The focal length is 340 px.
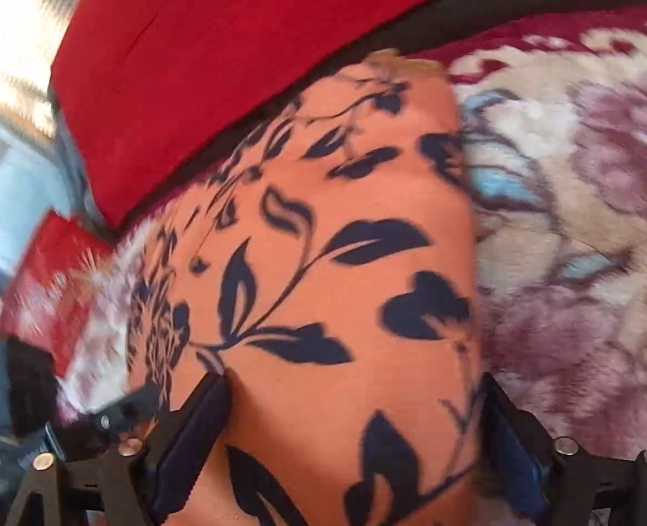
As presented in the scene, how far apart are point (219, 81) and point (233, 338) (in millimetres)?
420

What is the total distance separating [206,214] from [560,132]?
19.1cm

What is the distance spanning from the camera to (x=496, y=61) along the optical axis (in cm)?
18.5

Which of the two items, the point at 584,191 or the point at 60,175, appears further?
the point at 60,175

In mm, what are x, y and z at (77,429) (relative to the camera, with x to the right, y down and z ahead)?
(-144, 93, 141)

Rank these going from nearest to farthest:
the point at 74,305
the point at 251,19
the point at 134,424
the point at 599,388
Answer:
the point at 599,388, the point at 134,424, the point at 251,19, the point at 74,305

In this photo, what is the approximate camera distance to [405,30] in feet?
0.927

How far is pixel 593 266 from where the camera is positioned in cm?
9.8

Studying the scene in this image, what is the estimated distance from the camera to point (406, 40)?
0.289 metres

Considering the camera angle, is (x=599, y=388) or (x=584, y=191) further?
(x=584, y=191)

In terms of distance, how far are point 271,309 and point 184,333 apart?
6.2 cm

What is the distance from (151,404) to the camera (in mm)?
171

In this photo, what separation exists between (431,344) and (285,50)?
40.2 centimetres

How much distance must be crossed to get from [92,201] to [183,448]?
32.86 inches

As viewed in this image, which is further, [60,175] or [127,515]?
[60,175]

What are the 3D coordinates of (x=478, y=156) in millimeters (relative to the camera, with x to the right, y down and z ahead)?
(78, -55, 156)

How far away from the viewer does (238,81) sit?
0.403m

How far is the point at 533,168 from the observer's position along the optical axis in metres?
0.133

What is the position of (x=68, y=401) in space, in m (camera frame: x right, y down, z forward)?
(-0.455, 0.235, 0.442)

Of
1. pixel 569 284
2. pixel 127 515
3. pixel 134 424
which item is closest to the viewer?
pixel 127 515

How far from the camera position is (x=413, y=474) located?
70 mm

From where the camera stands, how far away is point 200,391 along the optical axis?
9.7 cm
